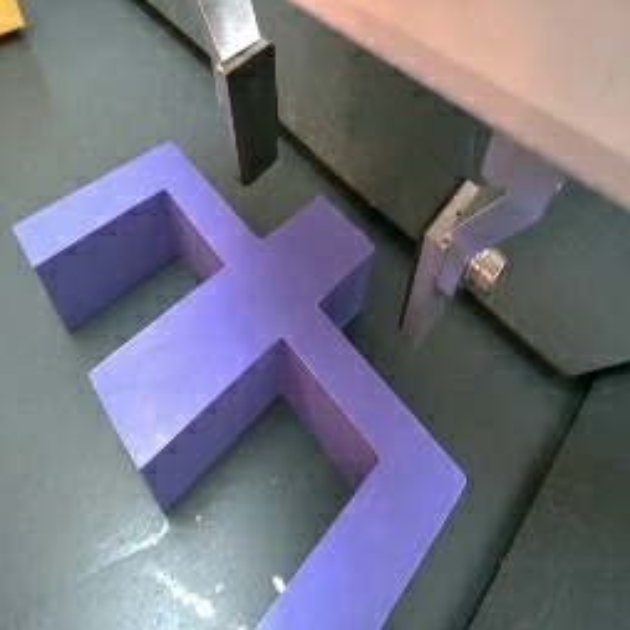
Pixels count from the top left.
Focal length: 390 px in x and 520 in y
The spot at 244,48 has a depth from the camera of 14.4 cm.
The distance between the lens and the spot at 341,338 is 12.9 cm.
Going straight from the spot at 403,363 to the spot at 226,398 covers 7.7 cm.
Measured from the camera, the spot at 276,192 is 20.6 cm away.
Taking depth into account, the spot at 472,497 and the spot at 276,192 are 14.1 cm apart.
